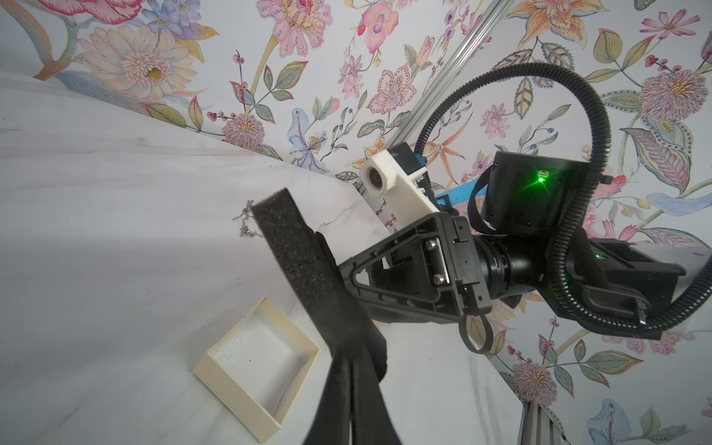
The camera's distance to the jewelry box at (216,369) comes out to 20.4 cm.
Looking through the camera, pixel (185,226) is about 31.8 cm away.
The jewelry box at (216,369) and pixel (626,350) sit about 75.3 cm from each other.
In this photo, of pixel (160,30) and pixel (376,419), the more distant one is pixel (160,30).
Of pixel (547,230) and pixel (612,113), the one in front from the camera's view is pixel (547,230).
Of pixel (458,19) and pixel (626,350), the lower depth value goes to pixel (626,350).
